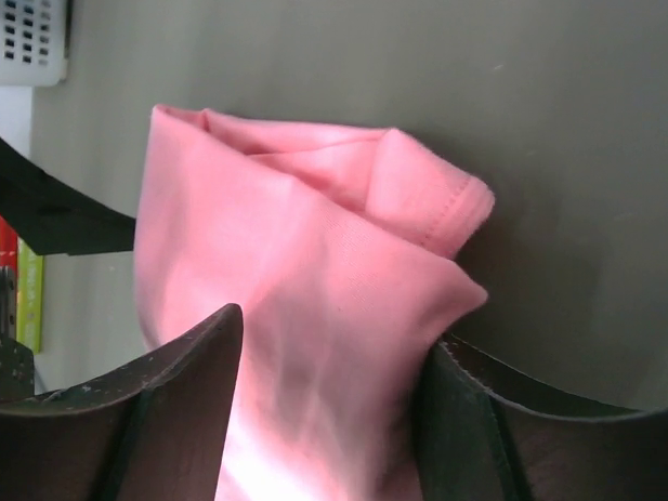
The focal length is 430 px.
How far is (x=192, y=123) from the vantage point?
0.191 meters

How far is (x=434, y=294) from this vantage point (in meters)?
0.107

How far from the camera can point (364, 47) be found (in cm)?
16.0

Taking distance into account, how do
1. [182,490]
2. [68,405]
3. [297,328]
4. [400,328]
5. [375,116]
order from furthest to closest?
[375,116]
[297,328]
[400,328]
[182,490]
[68,405]

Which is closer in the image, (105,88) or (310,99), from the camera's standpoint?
(310,99)

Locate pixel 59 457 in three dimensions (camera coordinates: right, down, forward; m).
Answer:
(-0.032, 0.024, 0.049)

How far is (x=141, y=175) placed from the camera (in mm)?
302

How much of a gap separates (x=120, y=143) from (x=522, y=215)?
31.0cm

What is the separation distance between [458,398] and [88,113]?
1.365 ft

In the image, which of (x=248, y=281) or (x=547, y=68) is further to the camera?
(x=248, y=281)

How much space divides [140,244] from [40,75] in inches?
12.18

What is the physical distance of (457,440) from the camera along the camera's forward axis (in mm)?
83

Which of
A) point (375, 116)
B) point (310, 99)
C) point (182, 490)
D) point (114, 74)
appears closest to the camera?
point (182, 490)

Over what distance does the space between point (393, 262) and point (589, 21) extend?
8.0cm

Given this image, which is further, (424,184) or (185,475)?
(424,184)

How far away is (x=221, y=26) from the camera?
8.90 inches

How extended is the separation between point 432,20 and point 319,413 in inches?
5.18

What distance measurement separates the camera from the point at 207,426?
0.102m

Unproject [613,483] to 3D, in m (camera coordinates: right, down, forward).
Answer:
(0.029, 0.024, 0.044)

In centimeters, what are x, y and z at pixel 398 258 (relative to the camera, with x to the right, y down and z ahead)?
(1.7, 0.2, 11.1)

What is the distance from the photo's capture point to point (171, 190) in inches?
7.44

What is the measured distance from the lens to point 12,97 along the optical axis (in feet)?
1.863
